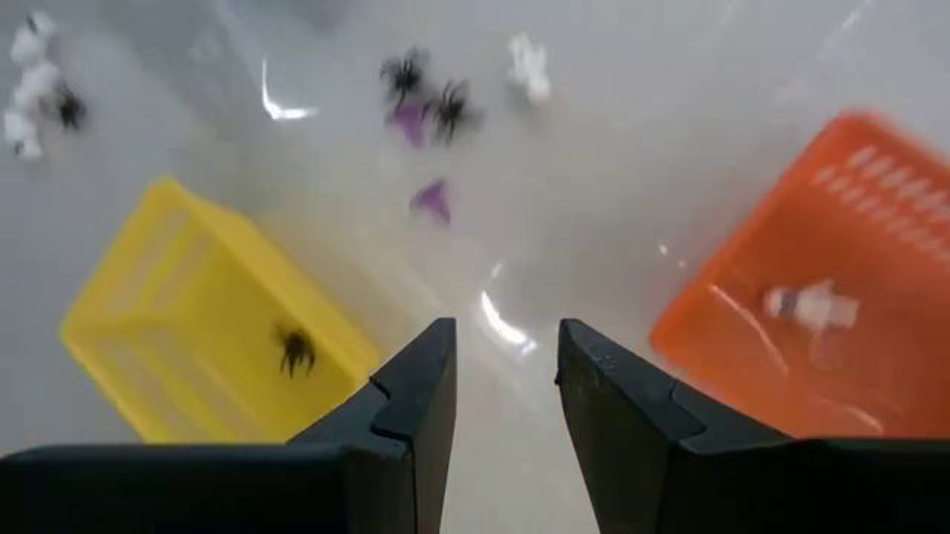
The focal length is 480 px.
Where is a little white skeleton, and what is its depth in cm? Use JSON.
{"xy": [820, 309], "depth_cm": 21.0}
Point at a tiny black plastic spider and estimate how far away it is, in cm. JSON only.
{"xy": [401, 71], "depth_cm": 26.7}
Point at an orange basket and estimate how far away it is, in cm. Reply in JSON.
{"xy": [846, 227], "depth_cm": 21.4}
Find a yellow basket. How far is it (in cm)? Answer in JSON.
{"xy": [193, 294], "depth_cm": 29.9}
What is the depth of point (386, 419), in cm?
6.4
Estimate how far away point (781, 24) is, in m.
0.222
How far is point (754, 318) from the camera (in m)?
0.224
